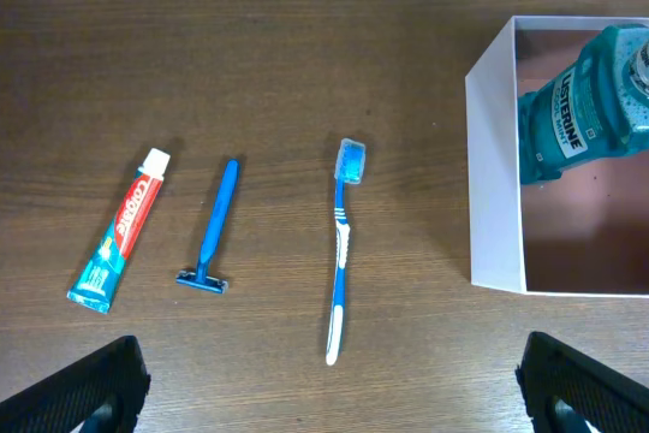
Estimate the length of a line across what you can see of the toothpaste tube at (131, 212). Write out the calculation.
Real size ~ 14.2 cm
Edge pixels: (85, 305), (162, 152)
Size in pixels = sqrt((162 - 85)**2 + (305 - 152)**2) = 171 px
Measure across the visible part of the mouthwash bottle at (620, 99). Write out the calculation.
Real size ~ 7.4 cm
Edge pixels: (600, 34), (638, 152)
Size in pixels = sqrt((638 - 600)**2 + (152 - 34)**2) = 124 px
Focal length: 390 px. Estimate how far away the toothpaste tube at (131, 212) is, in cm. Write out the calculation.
Distance from the camera = focal length * real size / size in pixels = 390 * 14.2 / 171 = 32.4 cm
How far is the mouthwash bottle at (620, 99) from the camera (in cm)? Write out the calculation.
Distance from the camera = focal length * real size / size in pixels = 390 * 7.4 / 124 = 23.3 cm
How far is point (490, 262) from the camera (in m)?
0.298
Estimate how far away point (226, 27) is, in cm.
36.1
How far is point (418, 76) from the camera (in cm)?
35.9
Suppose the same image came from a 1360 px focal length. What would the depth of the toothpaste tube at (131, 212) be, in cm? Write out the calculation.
Distance from the camera = focal length * real size / size in pixels = 1360 * 14.2 / 171 = 112.9 cm
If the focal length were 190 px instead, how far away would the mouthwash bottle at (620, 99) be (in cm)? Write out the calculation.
Distance from the camera = focal length * real size / size in pixels = 190 * 7.4 / 124 = 11.3 cm
